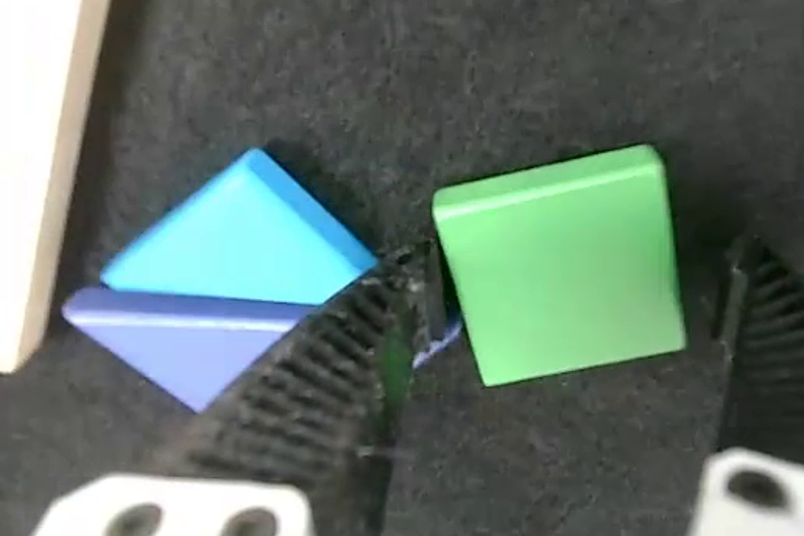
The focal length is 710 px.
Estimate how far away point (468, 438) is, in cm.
13.9
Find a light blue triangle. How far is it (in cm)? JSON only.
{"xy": [234, 228], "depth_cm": 10.9}
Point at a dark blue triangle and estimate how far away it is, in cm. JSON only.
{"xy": [178, 332], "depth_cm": 11.4}
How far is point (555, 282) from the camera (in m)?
0.113
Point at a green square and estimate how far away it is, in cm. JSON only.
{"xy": [563, 264], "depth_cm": 11.1}
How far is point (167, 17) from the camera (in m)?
0.106
